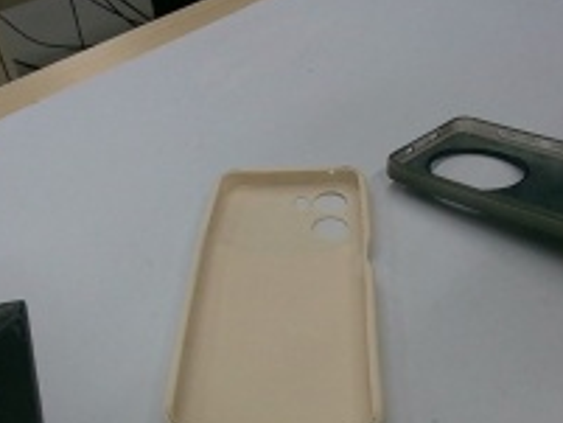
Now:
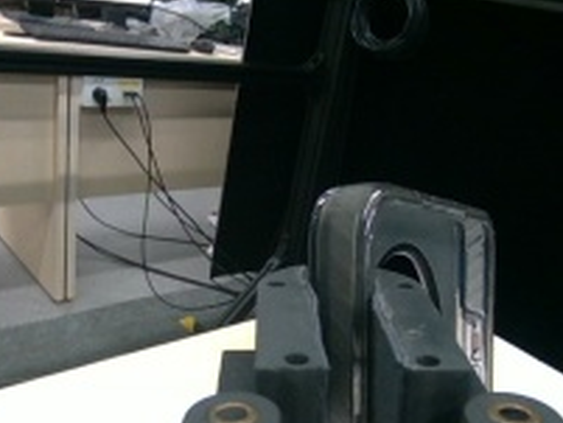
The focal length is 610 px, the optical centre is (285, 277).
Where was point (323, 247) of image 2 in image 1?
moved
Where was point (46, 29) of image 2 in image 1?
out of view
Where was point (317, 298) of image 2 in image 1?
moved
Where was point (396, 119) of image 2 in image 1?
out of view
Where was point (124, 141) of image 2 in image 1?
out of view
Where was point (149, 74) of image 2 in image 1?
out of view
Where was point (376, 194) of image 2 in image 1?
moved
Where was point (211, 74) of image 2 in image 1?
out of view
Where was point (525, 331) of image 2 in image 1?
hidden
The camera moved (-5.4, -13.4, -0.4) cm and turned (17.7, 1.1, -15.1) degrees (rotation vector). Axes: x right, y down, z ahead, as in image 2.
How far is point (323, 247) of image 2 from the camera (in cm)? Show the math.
In image 1: it moved, so can't triangulate
Depth ≈ 11.1 cm
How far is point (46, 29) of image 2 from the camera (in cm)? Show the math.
In image 1: out of view, so can't triangulate
Depth ≈ 159.9 cm
